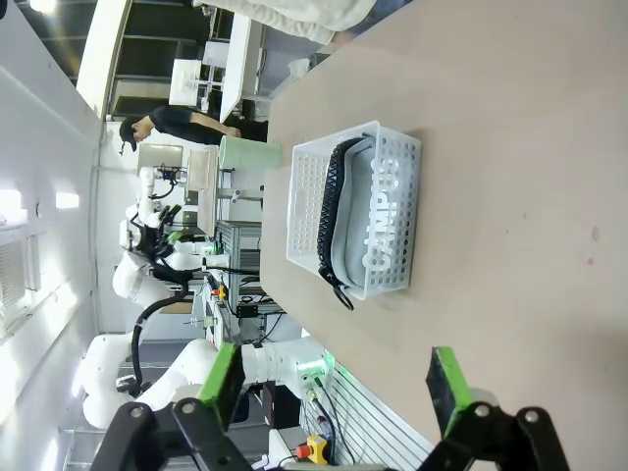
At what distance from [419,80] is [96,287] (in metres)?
5.615

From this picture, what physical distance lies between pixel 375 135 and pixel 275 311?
2139 millimetres

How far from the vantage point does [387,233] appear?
42.0 cm

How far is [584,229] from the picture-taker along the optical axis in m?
0.232

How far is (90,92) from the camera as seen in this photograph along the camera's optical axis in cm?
475.2

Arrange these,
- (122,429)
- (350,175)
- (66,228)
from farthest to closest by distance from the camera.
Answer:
1. (66,228)
2. (350,175)
3. (122,429)

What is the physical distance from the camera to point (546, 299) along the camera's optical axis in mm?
266

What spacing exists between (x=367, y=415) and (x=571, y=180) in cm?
73.0

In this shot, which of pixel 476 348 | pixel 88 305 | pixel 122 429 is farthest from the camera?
pixel 88 305

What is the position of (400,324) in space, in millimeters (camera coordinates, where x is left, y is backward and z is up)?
(-118, -465, -111)

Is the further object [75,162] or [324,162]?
[75,162]

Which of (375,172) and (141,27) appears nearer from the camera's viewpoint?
(375,172)

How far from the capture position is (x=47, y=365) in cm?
276.5

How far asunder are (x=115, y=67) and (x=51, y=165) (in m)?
3.089

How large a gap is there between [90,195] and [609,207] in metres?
5.732

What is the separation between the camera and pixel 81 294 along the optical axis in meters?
4.103

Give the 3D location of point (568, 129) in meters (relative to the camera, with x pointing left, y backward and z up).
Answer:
(-0.219, -0.239, 0.098)

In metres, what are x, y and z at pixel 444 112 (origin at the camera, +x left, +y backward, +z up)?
(-0.155, -0.384, 0.155)

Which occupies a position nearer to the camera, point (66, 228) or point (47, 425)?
point (47, 425)

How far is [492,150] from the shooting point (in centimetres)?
32.4

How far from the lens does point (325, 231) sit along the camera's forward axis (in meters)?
0.442

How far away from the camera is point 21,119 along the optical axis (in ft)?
7.153

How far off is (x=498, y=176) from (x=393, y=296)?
9.06 inches
